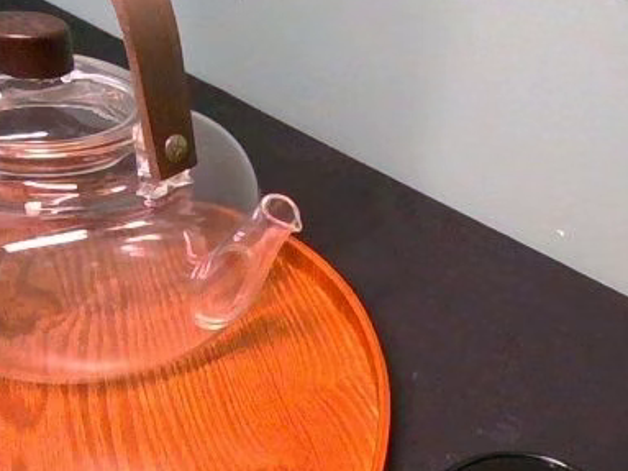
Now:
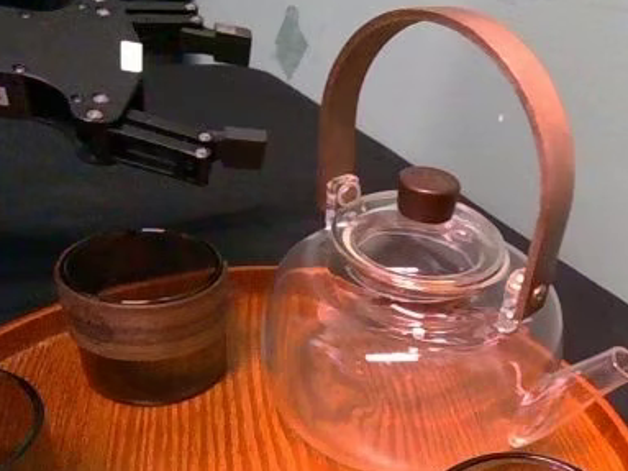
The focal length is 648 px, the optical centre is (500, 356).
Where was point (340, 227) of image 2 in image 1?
out of view
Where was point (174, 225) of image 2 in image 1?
out of view
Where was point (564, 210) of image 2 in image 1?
[165, 35]
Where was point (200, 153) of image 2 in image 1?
out of view
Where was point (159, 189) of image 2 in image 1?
out of view
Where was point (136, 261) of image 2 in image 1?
out of view
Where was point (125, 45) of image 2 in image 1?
out of view
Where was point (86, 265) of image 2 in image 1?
out of view
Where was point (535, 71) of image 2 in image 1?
out of view
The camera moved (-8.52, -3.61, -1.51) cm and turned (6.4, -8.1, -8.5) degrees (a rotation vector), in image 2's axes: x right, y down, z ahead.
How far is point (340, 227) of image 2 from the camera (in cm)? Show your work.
Match in image 1: out of view, so can't triangulate
Depth ~ 28.6 cm
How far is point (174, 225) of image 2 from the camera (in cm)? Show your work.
Match in image 1: out of view, so can't triangulate
Depth ~ 44.9 cm
